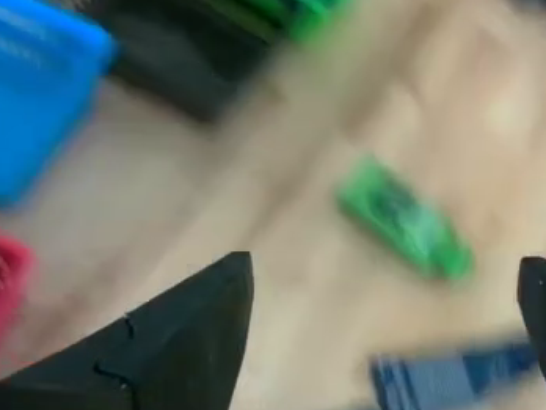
Is the green bottle seen at (x=402, y=219) positioned less than 0.4 m from the arm's fingertips? Answer yes or no. Yes.
